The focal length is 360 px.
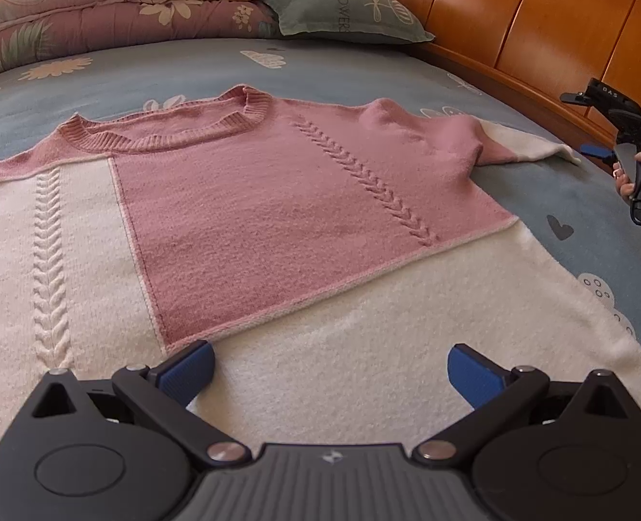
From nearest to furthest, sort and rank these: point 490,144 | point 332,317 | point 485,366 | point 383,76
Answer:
point 485,366 → point 332,317 → point 490,144 → point 383,76

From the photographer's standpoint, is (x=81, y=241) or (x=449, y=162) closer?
(x=81, y=241)

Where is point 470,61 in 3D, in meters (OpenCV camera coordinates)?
(0.372, -0.500, 0.744)

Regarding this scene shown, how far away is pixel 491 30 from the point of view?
0.681 metres

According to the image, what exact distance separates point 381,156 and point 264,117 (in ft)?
0.408

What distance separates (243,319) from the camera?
0.533ft

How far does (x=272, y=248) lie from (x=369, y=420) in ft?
0.355

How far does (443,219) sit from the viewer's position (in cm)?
25.7

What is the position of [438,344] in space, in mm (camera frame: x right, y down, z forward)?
(60, 43, 173)

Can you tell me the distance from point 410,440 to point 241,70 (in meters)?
0.523

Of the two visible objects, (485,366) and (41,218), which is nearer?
(485,366)

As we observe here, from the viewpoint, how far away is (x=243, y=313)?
165 millimetres

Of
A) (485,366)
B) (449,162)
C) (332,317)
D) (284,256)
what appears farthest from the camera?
(449,162)

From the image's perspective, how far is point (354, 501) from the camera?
43mm

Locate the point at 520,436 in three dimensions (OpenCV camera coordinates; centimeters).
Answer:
(3.6, 3.2, 5.2)

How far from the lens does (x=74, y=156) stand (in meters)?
0.243

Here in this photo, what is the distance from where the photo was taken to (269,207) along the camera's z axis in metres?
0.228

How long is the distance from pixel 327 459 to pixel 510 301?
197 millimetres

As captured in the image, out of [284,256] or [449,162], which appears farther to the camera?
[449,162]

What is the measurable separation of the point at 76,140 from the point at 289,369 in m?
0.285

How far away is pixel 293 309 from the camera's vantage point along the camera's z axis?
0.172 metres

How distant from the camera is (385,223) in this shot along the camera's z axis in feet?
0.785

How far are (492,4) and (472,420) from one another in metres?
0.982
